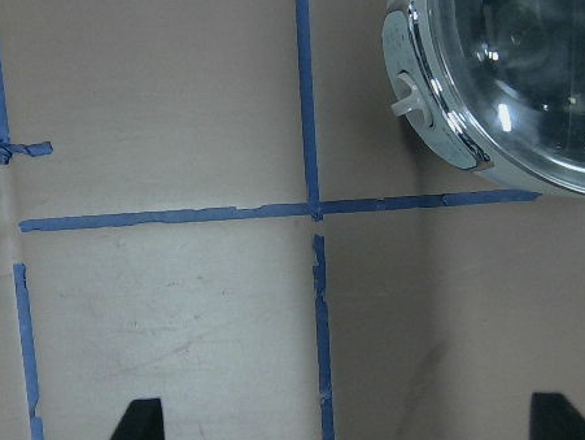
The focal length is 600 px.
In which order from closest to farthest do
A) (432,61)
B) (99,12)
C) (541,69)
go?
(432,61) → (541,69) → (99,12)

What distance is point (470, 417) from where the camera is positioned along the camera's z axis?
1.672 feet

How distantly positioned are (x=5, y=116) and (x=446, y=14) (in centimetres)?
34.1

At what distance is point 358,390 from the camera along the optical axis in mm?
505

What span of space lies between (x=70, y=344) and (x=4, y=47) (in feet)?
0.79

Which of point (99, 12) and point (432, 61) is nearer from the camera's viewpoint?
point (432, 61)

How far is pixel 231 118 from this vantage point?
469 millimetres

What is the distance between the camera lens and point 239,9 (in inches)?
17.96

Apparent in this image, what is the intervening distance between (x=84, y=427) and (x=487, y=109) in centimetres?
40.6

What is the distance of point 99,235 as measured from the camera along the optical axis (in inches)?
19.02

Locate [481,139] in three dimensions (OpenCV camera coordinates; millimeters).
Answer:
(108, -46, 341)

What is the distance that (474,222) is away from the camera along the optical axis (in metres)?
0.48

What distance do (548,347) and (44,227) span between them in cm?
42.2

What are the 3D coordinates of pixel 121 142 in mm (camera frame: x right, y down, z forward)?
(-135, -61, 471)

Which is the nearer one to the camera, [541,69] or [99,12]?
[541,69]

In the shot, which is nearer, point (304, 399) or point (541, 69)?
point (541, 69)

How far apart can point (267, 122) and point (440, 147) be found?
143mm

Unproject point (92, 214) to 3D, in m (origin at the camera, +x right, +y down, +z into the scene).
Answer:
(-0.159, -0.004, 0.481)

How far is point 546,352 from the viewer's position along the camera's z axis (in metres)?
0.50

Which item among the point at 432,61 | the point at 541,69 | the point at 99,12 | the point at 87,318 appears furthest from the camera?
the point at 87,318

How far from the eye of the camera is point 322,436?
0.51 m

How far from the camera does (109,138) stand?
0.47 meters

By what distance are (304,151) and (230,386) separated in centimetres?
20.3
